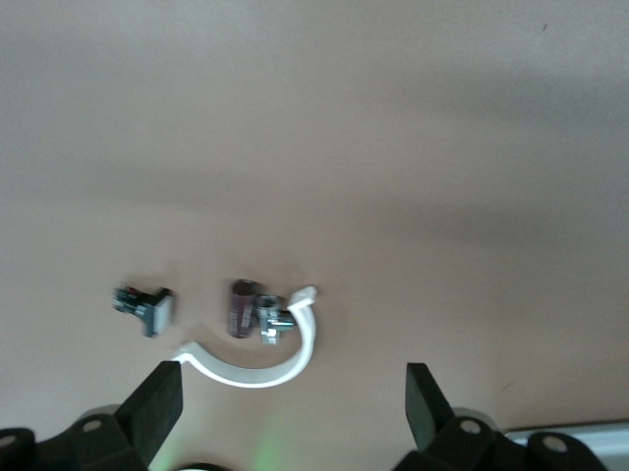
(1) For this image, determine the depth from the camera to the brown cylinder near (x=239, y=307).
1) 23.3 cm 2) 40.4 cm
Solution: 2
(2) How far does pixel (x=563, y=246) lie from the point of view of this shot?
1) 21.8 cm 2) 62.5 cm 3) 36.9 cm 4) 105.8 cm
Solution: 3
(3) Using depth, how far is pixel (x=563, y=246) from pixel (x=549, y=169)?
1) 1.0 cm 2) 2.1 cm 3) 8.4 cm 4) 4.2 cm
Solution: 3
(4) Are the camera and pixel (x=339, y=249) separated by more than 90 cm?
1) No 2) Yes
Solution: 1
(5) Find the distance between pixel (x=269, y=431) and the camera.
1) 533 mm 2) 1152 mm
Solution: 1
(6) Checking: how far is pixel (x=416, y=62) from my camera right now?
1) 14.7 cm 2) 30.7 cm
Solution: 2
